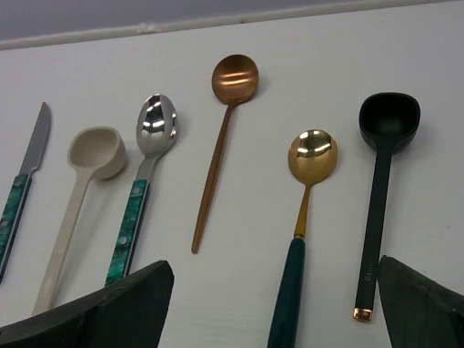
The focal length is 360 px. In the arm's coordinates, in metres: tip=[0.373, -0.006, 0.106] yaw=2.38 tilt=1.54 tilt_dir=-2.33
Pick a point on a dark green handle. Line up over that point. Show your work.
Dark green handle: at (286, 316)
Where the gripper would land: (300, 339)
Gap right in the picture ≈ -0.008 m
Gap up in the picture ≈ 0.011 m
Picture right, in the arm's axes = (cos(yaw), sin(yaw)) = (cos(2.38), sin(2.38)) = (-0.724, 0.690)
Picture up, in the arm's axes = (-sin(yaw), cos(yaw)) = (-0.690, -0.724)
Move = gap right * picture right + gap up * picture up = -0.008 * (-0.724, 0.690) + 0.011 * (-0.690, -0.724) = (-0.002, -0.013) m
Target = tip + move = (0.373, -0.006) + (-0.002, -0.013) = (0.371, -0.019) m
Distance to move = sqrt((-0.002)^2 + (-0.013)^2) = 0.013 m
Lined up before moving (within 0.02 m)? 0.013 < 0.02, so yes
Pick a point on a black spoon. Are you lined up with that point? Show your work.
Black spoon: at (388, 114)
Where the gripper would land: (300, 339)
Gap right in the picture ≈ 0.081 m
Gap up in the picture ≈ 0.170 m
Picture right, in the arm's axes = (cos(yaw), sin(yaw)) = (cos(2.38), sin(2.38)) = (-0.724, 0.690)
Picture up, in the arm's axes = (-sin(yaw), cos(yaw)) = (-0.690, -0.724)
Move = gap right * picture right + gap up * picture up = 0.081 * (-0.724, 0.690) + 0.170 * (-0.690, -0.724) = (-0.176, -0.067) m
Target = tip + move = (0.373, -0.006) + (-0.176, -0.067) = (0.197, -0.073) m
Distance to move = sqrt((-0.176)^2 + (-0.067)^2) = 0.188 m
Lined up (within 0.02 m)? 0.188 >= 0.02, so no
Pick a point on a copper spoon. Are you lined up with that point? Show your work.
Copper spoon: at (235, 76)
Where the gripper would land: (300, 339)
Gap right in the picture ≈ -0.052 m
Gap up in the picture ≈ 0.252 m
Picture right, in the arm's axes = (cos(yaw), sin(yaw)) = (cos(2.38), sin(2.38)) = (-0.724, 0.690)
Picture up, in the arm's axes = (-sin(yaw), cos(yaw)) = (-0.690, -0.724)
Move = gap right * picture right + gap up * picture up = -0.052 * (-0.724, 0.690) + 0.252 * (-0.690, -0.724) = (-0.136, -0.218) m
Target = tip + move = (0.373, -0.006) + (-0.136, -0.218) = (0.237, -0.224) m
Distance to move = sqrt((-0.136)^2 + (-0.218)^2) = 0.257 m
Lined up (within 0.02 m)? 0.257 >= 0.02, so no
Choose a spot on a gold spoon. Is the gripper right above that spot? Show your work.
Gold spoon: at (314, 149)
Where the gripper would land: (300, 339)
Gap right in the picture ≈ 0.018 m
Gap up in the picture ≈ 0.142 m
Picture right, in the arm's axes = (cos(yaw), sin(yaw)) = (cos(2.38), sin(2.38)) = (-0.724, 0.690)
Picture up, in the arm's axes = (-sin(yaw), cos(yaw)) = (-0.690, -0.724)
Move = gap right * picture right + gap up * picture up = 0.018 * (-0.724, 0.690) + 0.142 * (-0.690, -0.724) = (-0.111, -0.090) m
Target = tip + move = (0.373, -0.006) + (-0.111, -0.090) = (0.262, -0.096) m
Distance to move = sqrt((-0.111)^2 + (-0.090)^2) = 0.143 m
Lined up (within 0.02 m)? 0.143 >= 0.02, so no
